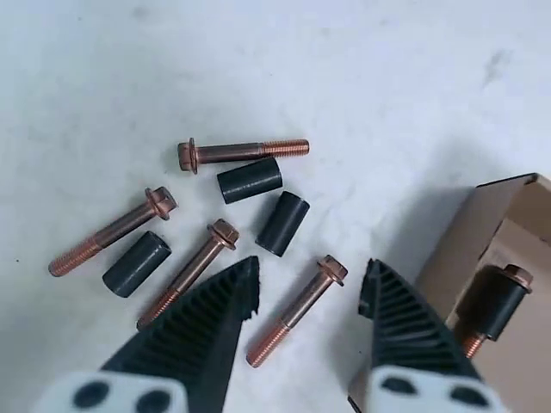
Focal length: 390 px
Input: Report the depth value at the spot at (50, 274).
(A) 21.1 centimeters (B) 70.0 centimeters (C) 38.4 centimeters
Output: A
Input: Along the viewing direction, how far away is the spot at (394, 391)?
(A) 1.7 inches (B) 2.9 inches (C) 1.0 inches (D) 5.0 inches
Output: B
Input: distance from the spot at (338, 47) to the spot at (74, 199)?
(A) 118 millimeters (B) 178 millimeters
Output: B
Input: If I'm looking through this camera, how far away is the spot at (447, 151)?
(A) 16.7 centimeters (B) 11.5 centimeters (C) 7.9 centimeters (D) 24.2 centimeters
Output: D
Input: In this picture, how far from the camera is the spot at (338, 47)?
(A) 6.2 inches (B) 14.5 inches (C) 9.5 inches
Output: C
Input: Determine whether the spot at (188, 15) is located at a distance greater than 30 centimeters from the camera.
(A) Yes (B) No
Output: B
